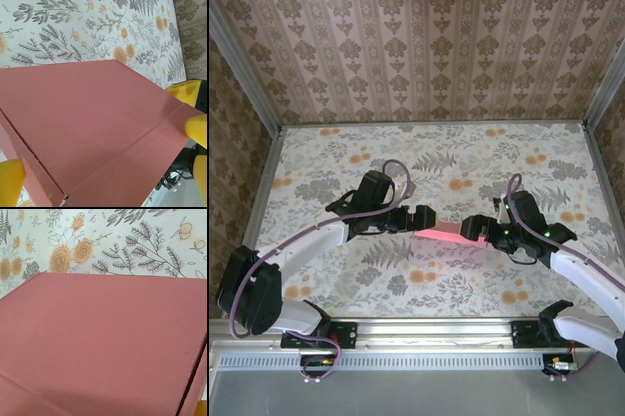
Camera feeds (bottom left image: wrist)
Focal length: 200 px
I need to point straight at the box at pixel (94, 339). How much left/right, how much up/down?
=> The offset is 0.1 inches right and 0.7 inches up.
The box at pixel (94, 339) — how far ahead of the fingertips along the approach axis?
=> 1.4 inches along the approach axis.
